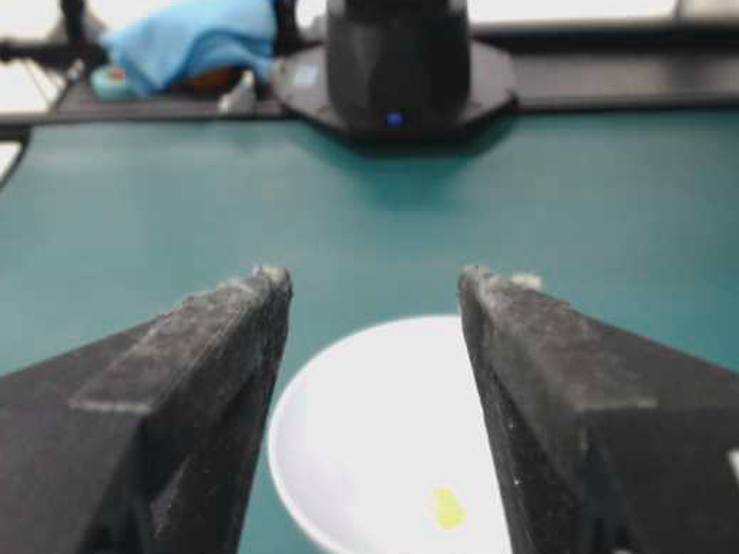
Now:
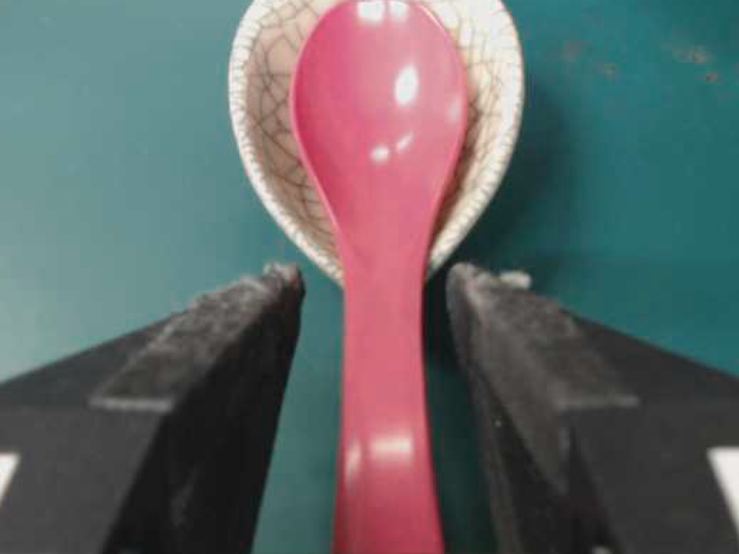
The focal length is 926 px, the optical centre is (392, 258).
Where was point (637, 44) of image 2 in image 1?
out of view
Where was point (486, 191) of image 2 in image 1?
out of view
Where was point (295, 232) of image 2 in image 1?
out of view
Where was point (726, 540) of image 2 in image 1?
on the gripper
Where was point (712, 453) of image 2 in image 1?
on the gripper
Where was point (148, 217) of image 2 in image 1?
out of view
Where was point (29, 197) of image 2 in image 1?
out of view
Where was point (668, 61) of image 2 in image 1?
out of view
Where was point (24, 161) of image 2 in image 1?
out of view
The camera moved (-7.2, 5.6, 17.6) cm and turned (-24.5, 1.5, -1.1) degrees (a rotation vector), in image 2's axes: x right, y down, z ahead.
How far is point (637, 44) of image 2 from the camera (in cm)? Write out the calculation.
Same point in image 1: out of view, so can't triangulate
Estimated depth ~ 23.7 cm
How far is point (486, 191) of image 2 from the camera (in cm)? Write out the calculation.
Same point in image 1: out of view, so can't triangulate
Estimated depth ~ 18.1 cm
